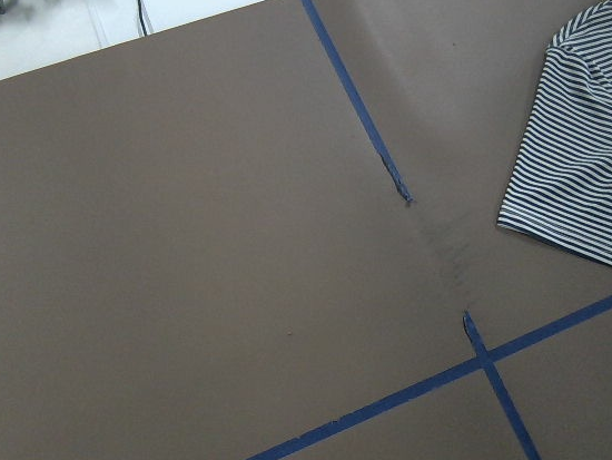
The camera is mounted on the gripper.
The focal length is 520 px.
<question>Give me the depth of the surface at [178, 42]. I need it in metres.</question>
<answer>Measured from the camera, the surface at [178, 42] is 0.505 m away.</answer>
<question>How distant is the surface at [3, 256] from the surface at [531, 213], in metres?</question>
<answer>Going straight from the surface at [531, 213] to the surface at [3, 256] covers 0.465 m.</answer>
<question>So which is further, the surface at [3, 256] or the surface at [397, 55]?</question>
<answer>Between the surface at [3, 256] and the surface at [397, 55], the object deeper in the scene is the surface at [397, 55].</answer>
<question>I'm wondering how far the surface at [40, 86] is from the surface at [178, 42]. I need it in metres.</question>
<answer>The estimated distance from the surface at [40, 86] to the surface at [178, 42] is 0.136 m.</answer>
